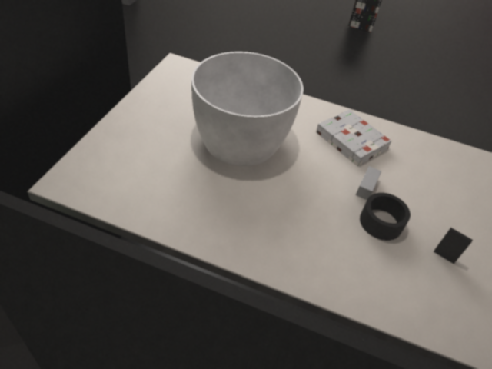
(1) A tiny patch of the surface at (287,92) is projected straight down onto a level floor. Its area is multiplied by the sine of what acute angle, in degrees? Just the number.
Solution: 5
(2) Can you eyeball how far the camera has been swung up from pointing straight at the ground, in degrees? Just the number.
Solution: 43
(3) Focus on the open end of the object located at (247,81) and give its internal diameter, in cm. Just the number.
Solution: 24.4
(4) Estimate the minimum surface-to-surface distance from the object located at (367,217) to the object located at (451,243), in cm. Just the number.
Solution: 7.4
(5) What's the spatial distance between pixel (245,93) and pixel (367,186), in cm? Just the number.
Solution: 39.5
